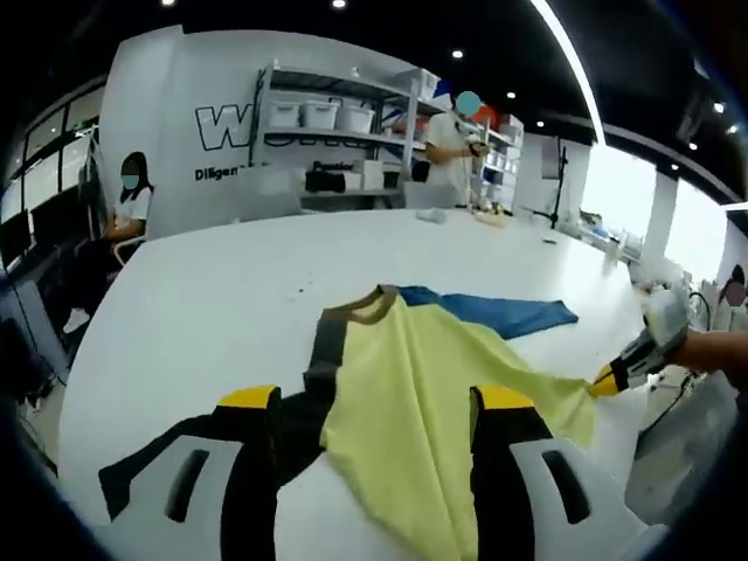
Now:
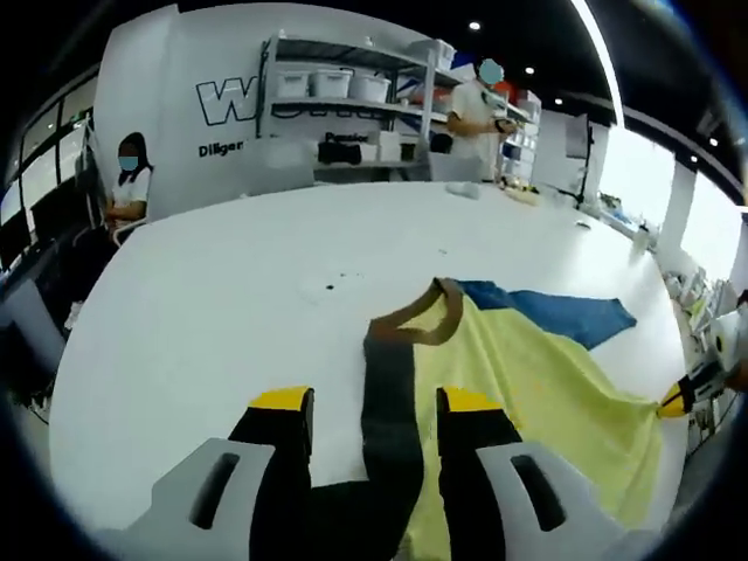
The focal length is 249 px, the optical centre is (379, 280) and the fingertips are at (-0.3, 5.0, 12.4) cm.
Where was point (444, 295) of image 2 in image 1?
[383, 295]
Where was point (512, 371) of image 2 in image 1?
[426, 350]
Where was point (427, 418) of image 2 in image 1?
[346, 383]
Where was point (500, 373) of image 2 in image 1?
[414, 351]
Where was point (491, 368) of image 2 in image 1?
[406, 348]
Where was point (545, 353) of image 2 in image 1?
[459, 337]
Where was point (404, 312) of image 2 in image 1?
[350, 306]
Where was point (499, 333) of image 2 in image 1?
[420, 322]
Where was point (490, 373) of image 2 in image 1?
[404, 351]
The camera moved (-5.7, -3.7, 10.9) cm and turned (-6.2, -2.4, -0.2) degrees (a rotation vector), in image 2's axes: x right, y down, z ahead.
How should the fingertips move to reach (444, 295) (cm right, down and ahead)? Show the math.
In image 1: (383, 295)
Lens distortion: small
Without the rotation = (383, 295) rotated by (6.2, 2.4, 0.2) degrees = (393, 268)
Disparity in x = 393 − 444 = -51 px
Pixels from centre = 393 − 379 = 14 px
Depth = (focal length × move right − pixels from centre × move ahead) / disparity = (249 × (-5.7) − 14 × 10.9) / (-51) = (-1419.3 − 152.6) / (-51) = -1571.9 / (-51) = 30.8 cm
Right of the camera ≈ 8.3 cm
Down from the camera ≈ 1.8 cm
Offset = (right, down, depth) − fingertips = (8.3, 1.8, 30.8) − (-0.3, 5.0, 12.4) = (8.6, -3.2, 18.4) cm
Would the fingertips close on that exact spot? no
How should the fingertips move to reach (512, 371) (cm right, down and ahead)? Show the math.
In image 1: (426, 350)
Lens distortion: too large to triangulate
Depth ≈ 20.8 cm
Right of the camera ≈ 13.1 cm
Down from the camera ≈ 8.9 cm
Offset = (right, down, depth) − fingertips = (13.1, 8.9, 20.8) − (-0.3, 5.0, 12.4) = (13.4, 3.9, 8.4) cm
Would the fingertips close on that exact spot? no
